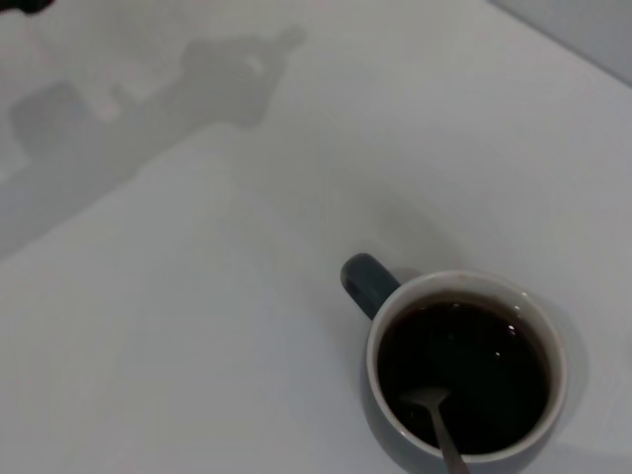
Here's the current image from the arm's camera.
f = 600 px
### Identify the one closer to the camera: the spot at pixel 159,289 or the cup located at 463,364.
cup located at 463,364

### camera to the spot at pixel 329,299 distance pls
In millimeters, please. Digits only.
349

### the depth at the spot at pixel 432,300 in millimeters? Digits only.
276

